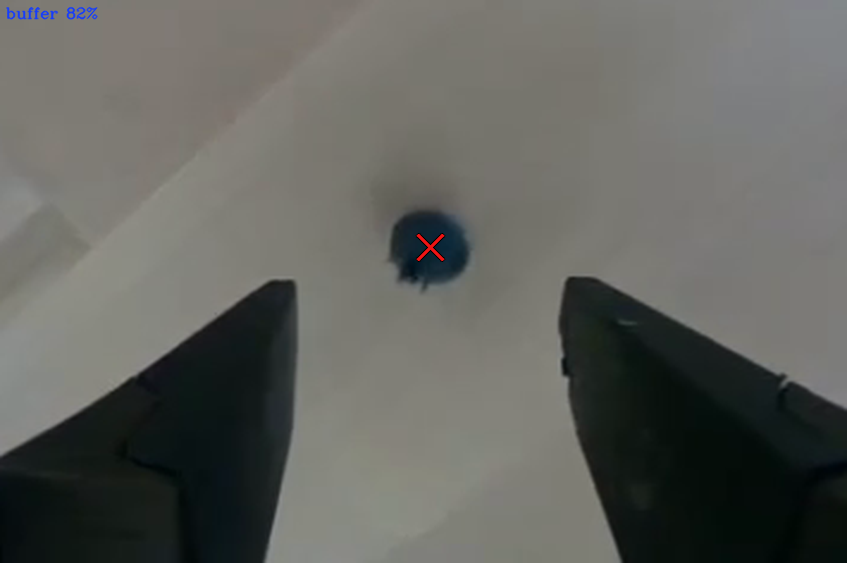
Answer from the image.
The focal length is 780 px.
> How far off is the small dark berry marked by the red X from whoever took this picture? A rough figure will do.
6 inches.
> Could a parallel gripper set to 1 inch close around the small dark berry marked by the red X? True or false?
True.
